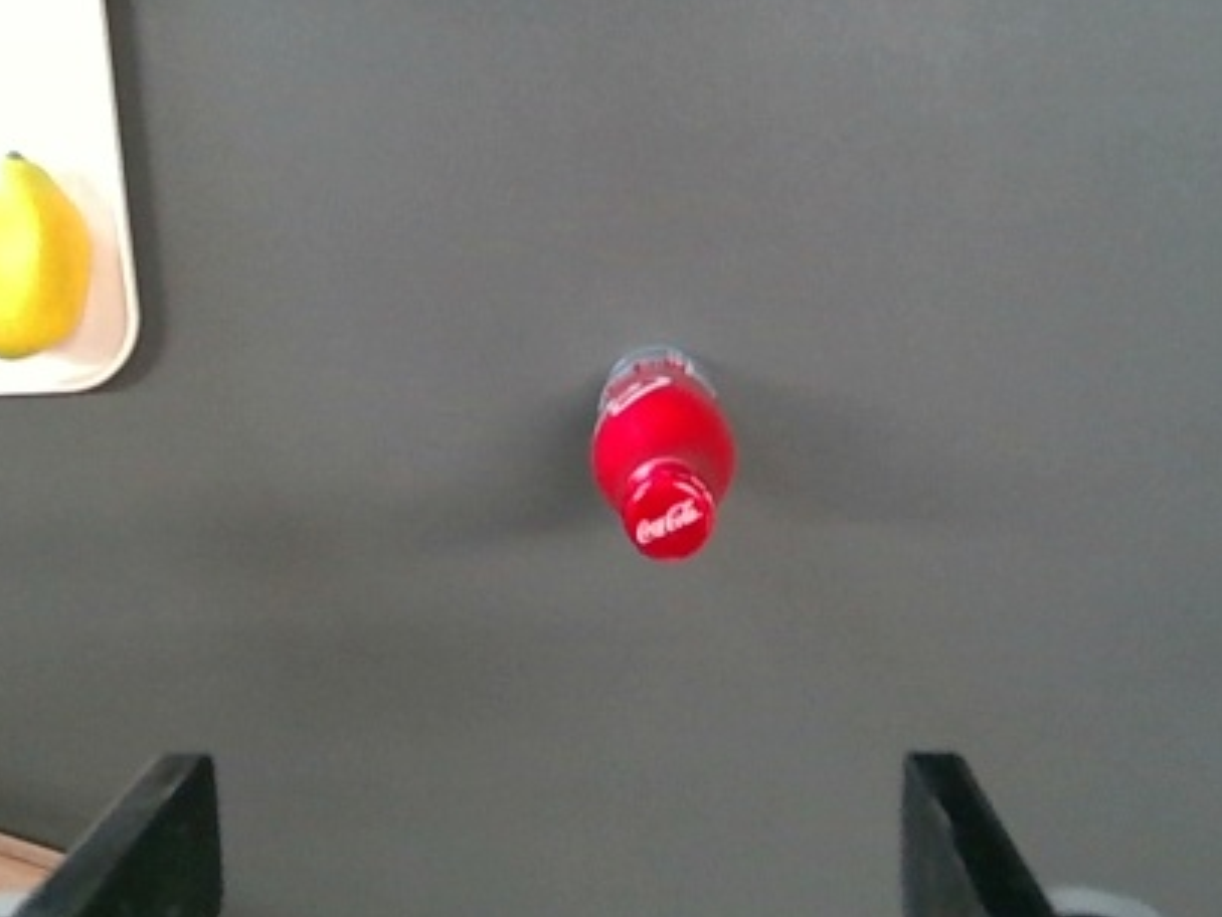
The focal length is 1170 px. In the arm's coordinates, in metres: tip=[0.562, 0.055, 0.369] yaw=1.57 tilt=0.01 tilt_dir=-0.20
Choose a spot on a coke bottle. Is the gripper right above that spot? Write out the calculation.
Coke bottle: pixel (662, 450)
Where the gripper would land: (599, 419)
Gap right in the picture ≈ 0.021 m
Gap up in the picture ≈ -0.002 m
Picture right, in the arm's axes = (cos(yaw), sin(yaw)) = (cos(1.57), sin(1.57)) = (0.001, 1.000)
Picture up, in the arm's axes = (-sin(yaw), cos(yaw)) = (-1.000, 0.001)
Move = gap right × picture right + gap up × picture up = 0.021 × (0.001, 1.000) + (-0.002) × (-1.000, 0.001) = (0.002, 0.021) m
New position = tip + move = (0.562, 0.055) + (0.002, 0.021) = (0.564, 0.076) m
Distance to move = √(0.002² + 0.021²) = 0.021 m
Lined up (within 0.02 m)? 0.021 ≥ 0.02, so no
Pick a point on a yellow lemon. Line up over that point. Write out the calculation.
Yellow lemon: pixel (16, 257)
Where the gripper would land: (599, 419)
Gap right in the picture ≈ -0.239 m
Gap up in the picture ≈ 0.060 m
Picture right, in the arm's axes = (cos(yaw), sin(yaw)) = (cos(1.57), sin(1.57)) = (0.001, 1.000)
Picture up, in the arm's axes = (-sin(yaw), cos(yaw)) = (-1.000, 0.001)
Move = gap right × picture right + gap up × picture up = -0.239 × (0.001, 1.000) + 0.060 × (-1.000, 0.001) = (-0.060, -0.239) m
New position = tip + move = (0.562, 0.055) + (-0.060, -0.239) = (0.502, -0.184) m
Distance to move = √((-0.060)² + (-0.239)²) = 0.246 m
Lined up already (within 0.02 m)? 0.246 ≥ 0.02, so no
